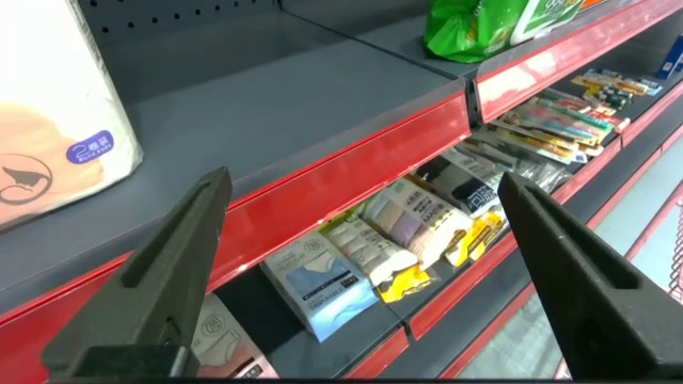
Q1. Guess how far the grey shelf board at (278, 101) is from the lens. Roughly is fine.
A1. 0.28 m

Q2. Which lies at the greater depth: pixel (26, 267) or pixel (115, 302)?
A2. pixel (26, 267)

Q3. Is the gap between the camera and pixel (275, 312) smaller than 0.3 m? (Y/N)
A3. N

